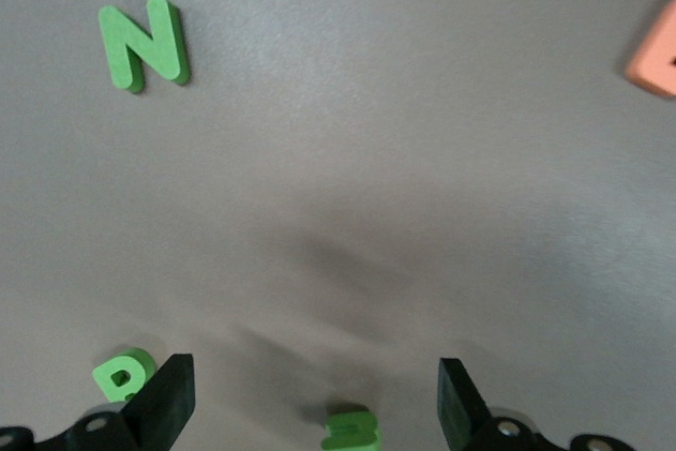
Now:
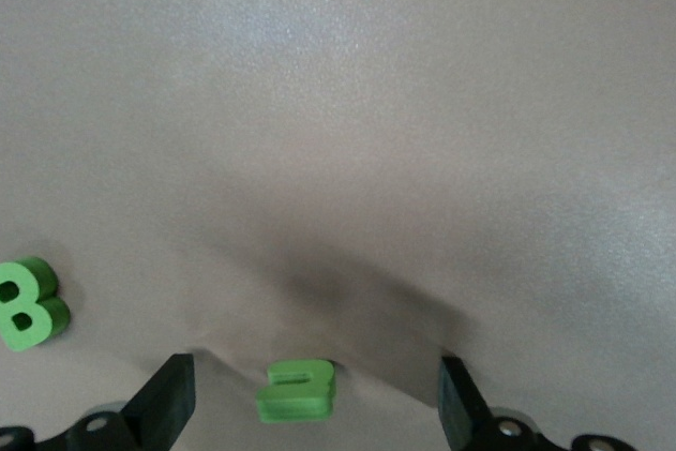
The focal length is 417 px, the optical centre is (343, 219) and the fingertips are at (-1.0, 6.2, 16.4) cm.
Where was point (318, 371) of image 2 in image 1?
[364, 421]
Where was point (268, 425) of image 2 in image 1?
out of view
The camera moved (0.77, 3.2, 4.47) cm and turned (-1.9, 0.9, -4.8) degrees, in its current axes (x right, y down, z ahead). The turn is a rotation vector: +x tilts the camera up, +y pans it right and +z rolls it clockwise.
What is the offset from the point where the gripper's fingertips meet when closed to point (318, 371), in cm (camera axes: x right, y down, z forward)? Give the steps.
Same point in image 1: (364, 421)
Lens distortion: small
Corrected for the turn = (364, 421) rotated by (1.9, -0.9, 4.8) degrees = (341, 405)
Shift in y = 405 - 371 = 34 px
Pixels from centre = 405 - 219 = 186 px
Depth = (focal length * move down - pixels from centre * move ahead) / shift = (417 * 3.2 - 186 * 4.47) / 34 = (1334.4 - 831.42) / 34 = 502.98 / 34 = 14.8 cm
Right of the camera = (x - centre x) * depth / focal length = (318 - 343) * 14.8 / 417 = -0.9 cm
Down from the camera = (y - centre y) * depth / focal length = (371 - 219) * 14.8 / 417 = 5.4 cm
From the fingertips = (right, down, depth) - fingertips = (-0.9, 5.4, 14.8) - (-1.0, 6.2, 16.4) = (0.1, -0.8, -1.6) cm
Between the fingers? maybe
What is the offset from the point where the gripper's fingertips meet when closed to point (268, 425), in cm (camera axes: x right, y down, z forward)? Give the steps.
Same point in image 1: out of view, so can't triangulate
Estimated depth ~ 15.5 cm
Right of the camera = (x - centre x) * depth / focal length = (268 - 343) * 15.5 / 417 = -2.8 cm
Down from the camera = (y - centre y) * depth / focal length = (425 - 219) * 15.5 / 417 = 7.7 cm
From the fingertips = (right, down, depth) - fingertips = (-2.8, 7.7, 15.5) - (-1.0, 6.2, 16.4) = (-1.8, 1.5, -0.9) cm
Between the fingers? maybe
